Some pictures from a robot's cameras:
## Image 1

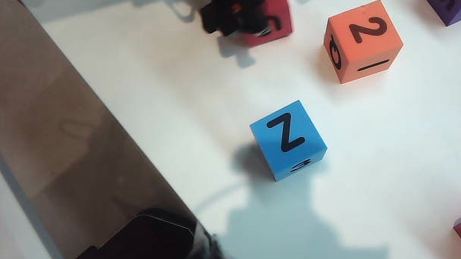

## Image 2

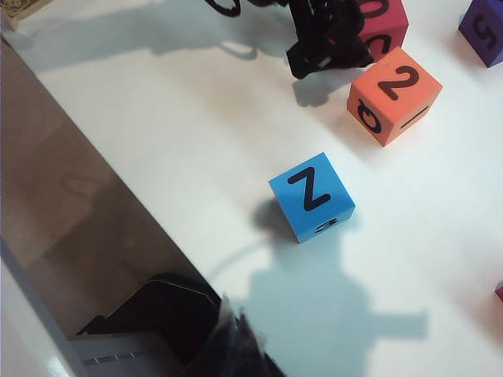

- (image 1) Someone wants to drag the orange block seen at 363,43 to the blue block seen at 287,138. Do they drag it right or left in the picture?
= left
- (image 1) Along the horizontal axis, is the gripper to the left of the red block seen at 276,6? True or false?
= true
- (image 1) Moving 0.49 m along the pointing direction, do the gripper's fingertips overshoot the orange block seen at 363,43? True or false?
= true
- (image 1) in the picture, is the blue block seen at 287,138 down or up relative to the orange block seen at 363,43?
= down
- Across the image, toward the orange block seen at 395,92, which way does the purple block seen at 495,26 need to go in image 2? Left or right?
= left
